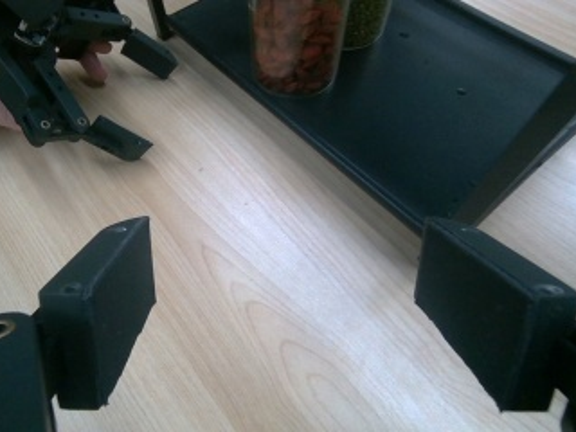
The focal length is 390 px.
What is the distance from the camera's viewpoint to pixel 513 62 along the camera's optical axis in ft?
1.017

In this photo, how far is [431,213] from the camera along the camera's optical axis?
239 mm

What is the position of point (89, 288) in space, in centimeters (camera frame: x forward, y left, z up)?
(6.4, 3.4, -1.2)

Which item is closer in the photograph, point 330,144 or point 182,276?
point 182,276

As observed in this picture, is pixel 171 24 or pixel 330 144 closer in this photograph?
pixel 330 144

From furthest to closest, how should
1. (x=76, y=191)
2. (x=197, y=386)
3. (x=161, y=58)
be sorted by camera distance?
(x=161, y=58), (x=76, y=191), (x=197, y=386)

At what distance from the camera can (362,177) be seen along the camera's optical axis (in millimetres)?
245

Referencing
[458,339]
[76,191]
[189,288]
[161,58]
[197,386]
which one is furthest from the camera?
[161,58]

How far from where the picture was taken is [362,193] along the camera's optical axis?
0.869 ft

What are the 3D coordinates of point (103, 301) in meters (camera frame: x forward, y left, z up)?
(0.068, 0.034, -0.016)

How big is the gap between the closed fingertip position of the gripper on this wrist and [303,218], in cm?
14.2

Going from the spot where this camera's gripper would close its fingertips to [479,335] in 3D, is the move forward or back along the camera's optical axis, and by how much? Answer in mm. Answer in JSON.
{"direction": "back", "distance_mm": 32}

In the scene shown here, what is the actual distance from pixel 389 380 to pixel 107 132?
0.724 ft

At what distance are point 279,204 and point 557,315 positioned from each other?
19.9 centimetres

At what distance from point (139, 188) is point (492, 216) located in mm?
232

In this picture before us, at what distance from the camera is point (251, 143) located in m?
0.284

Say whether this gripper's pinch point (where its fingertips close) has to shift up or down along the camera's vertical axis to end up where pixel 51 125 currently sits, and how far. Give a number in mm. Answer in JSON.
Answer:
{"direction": "up", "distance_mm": 60}

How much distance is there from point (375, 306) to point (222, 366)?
0.092 m

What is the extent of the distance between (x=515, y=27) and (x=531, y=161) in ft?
0.895

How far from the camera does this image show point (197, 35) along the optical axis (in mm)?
315

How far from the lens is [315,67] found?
0.267 meters

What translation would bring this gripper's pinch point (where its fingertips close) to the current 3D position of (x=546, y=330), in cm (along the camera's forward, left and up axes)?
(-4.4, -4.4, -1.3)

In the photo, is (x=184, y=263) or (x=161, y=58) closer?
(x=184, y=263)

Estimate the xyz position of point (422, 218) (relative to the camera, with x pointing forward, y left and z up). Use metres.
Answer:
(0.232, -0.076, -0.002)

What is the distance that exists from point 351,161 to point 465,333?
0.182 m

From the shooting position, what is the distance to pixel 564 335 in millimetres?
70

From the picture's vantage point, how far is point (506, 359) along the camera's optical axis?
74mm
